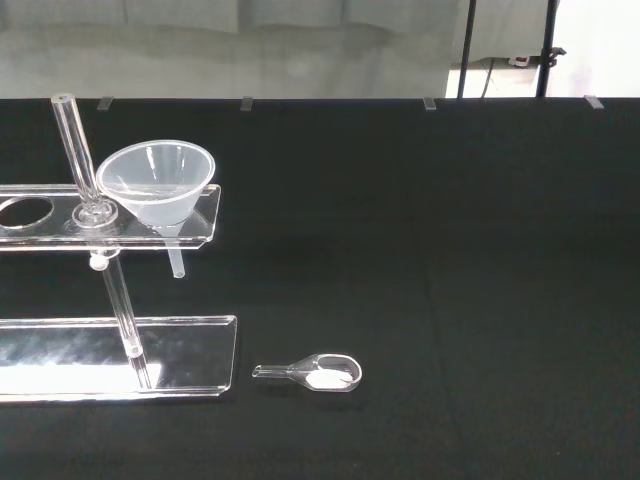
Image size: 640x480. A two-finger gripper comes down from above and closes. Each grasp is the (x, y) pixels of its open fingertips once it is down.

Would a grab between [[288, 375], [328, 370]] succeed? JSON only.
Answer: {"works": false, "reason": "too_narrow"}

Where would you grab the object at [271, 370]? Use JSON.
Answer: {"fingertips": [[303, 350], [310, 399]]}

